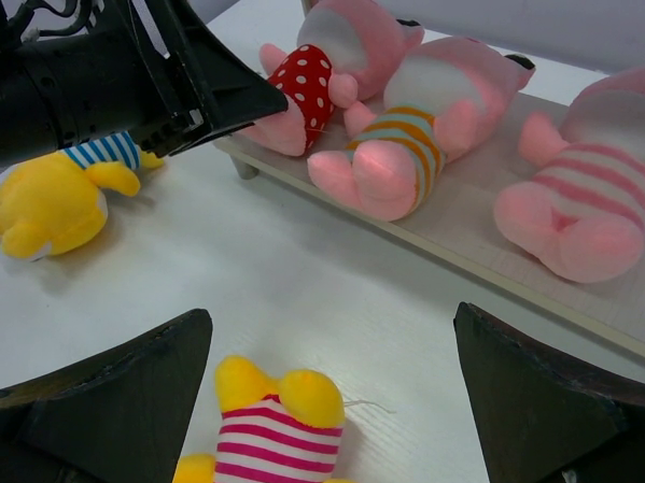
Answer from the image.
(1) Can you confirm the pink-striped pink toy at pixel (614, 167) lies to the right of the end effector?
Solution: Yes
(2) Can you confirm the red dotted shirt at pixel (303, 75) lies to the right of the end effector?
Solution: No
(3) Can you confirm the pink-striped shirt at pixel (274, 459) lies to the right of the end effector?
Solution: No
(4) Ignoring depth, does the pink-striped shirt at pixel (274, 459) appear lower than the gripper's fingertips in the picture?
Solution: Yes.
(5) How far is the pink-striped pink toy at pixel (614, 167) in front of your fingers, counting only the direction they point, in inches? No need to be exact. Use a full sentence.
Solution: Counting only the direction the gripper points, the pink-striped pink toy at pixel (614, 167) is ahead of the jaw tips by 5 inches.
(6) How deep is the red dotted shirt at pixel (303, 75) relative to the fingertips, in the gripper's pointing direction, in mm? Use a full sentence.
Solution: The along-axis distance from the fingertips to the red dotted shirt at pixel (303, 75) works out to 269 millimetres.
